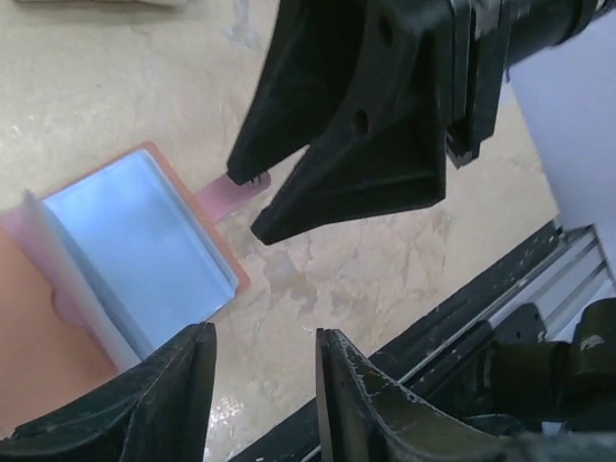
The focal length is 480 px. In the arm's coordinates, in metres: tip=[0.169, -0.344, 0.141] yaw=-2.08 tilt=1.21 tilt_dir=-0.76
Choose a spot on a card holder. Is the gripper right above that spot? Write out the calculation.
Card holder: pixel (30, 307)
Going straight down, the gripper lands at: (133, 362)
Offset right in the picture: about -0.054 m
Offset up in the picture: about 0.021 m
Picture right, in the arm's axes = (cos(yaw), sin(yaw)) = (cos(-2.08), sin(-2.08)) = (-0.487, -0.873)
Picture up, in the arm's axes = (-sin(yaw), cos(yaw)) = (0.873, -0.487)
Move = offset right * picture right + offset up * picture up = -0.054 * (-0.487, -0.873) + 0.021 * (0.873, -0.487) = (0.045, 0.037) m
Goal = tip + move = (0.169, -0.344) + (0.045, 0.037) = (0.214, -0.307) m
Length of the move = sqrt(0.045^2 + 0.037^2) = 0.058 m
Lined up (within 0.02 m)? 0.058 >= 0.02, so no
